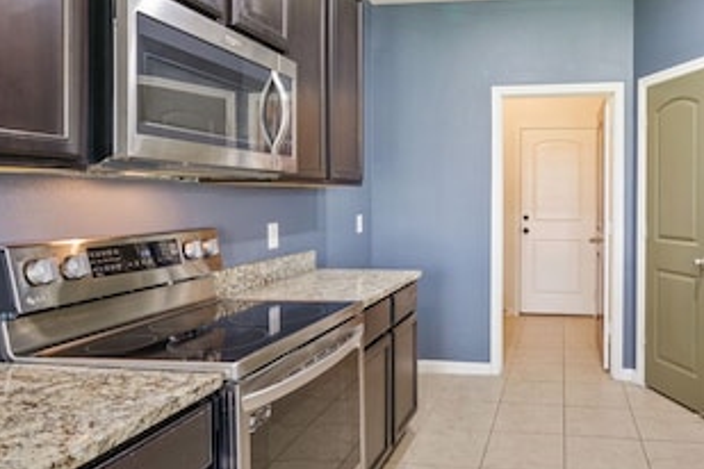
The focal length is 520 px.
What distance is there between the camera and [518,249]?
5318 millimetres

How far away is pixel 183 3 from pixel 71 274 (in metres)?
0.77

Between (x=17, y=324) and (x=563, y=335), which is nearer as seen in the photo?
(x=17, y=324)

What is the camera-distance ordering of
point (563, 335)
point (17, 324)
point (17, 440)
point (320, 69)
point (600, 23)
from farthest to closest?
1. point (563, 335)
2. point (600, 23)
3. point (320, 69)
4. point (17, 324)
5. point (17, 440)

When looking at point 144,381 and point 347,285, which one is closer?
point 144,381

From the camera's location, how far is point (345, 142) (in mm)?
2714

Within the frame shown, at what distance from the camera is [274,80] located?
1.85 meters

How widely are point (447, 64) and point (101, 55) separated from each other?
2.66m

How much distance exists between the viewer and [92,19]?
4.42 feet

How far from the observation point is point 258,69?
1776 mm

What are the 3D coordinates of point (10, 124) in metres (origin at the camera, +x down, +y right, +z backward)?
(-0.22, -0.62, -1.21)

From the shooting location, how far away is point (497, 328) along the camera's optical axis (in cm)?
360

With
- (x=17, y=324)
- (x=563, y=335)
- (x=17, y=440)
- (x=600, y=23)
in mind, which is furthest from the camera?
(x=563, y=335)

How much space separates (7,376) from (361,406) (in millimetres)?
1050

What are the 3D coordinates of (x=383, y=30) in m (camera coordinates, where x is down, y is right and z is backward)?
(-1.48, 0.28, -3.73)

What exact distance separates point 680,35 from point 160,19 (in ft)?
8.97

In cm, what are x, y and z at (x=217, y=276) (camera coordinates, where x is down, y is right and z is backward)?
(15, -46, -226)

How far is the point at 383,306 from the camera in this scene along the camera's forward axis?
238 cm

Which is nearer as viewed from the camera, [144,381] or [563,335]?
[144,381]

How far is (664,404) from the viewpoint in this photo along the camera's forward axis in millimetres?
2854

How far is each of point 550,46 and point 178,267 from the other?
267 cm

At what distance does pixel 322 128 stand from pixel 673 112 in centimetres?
205

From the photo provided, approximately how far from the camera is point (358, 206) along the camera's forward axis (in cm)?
363
